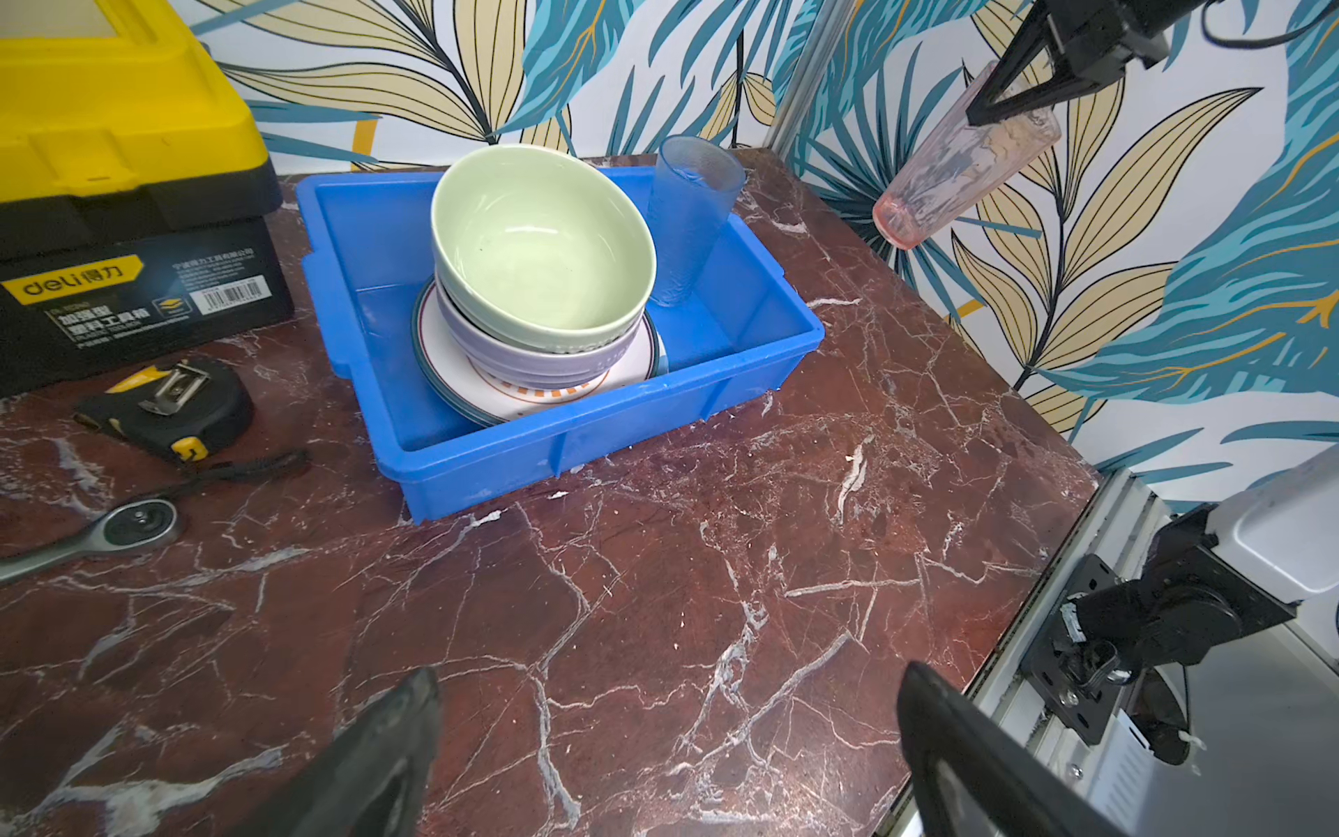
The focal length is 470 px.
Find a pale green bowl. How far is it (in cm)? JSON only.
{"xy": [541, 236], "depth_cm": 38.7}
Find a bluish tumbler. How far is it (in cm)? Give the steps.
Location: (681, 213)
Opposite edges: (648, 207), (718, 238)
Size in the image = √((718 - 648)² + (238 - 207)²) = 77 px
Physical size ≈ 7.3 cm
Distance = focal length · physical size / size in the image = 470 · 7.3 / 77 = 44.6 cm
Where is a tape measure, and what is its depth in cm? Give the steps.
Location: (178, 411)
Opposite edges: (142, 369), (191, 462)
Size in the image = √((191 - 142)² + (462 - 369)²) = 105 px
Physical size ≈ 6.4 cm
Distance = focal length · physical size / size in the image = 470 · 6.4 / 105 = 28.6 cm
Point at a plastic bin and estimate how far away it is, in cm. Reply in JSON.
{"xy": [741, 333], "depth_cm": 50.3}
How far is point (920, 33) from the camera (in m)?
0.67
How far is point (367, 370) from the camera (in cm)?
27.0
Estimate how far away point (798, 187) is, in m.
0.80
